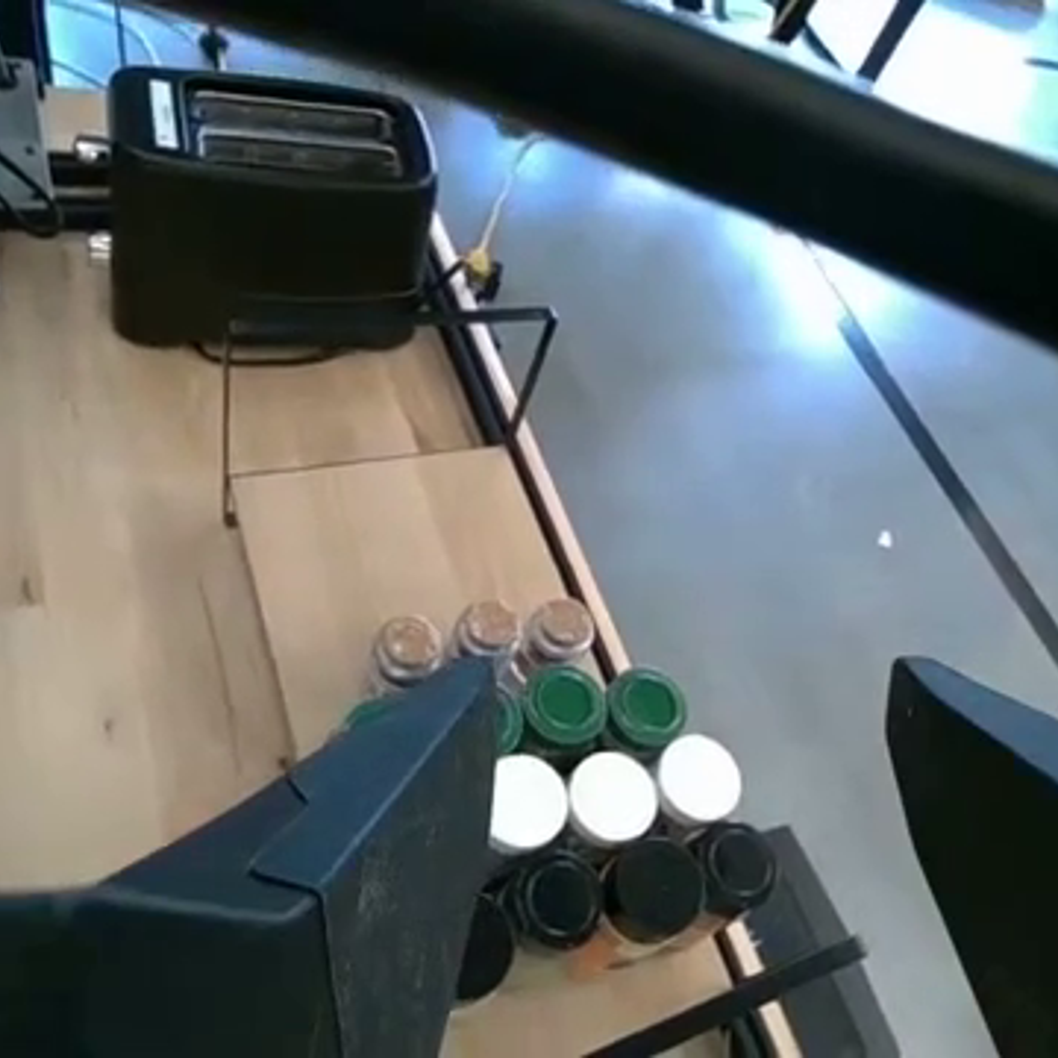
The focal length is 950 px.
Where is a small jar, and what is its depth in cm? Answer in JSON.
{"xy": [697, 774], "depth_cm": 48.6}
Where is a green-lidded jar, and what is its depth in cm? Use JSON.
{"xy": [645, 700], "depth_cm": 50.2}
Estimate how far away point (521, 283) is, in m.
2.160
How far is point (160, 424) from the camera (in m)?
0.682
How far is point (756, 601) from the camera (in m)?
1.819
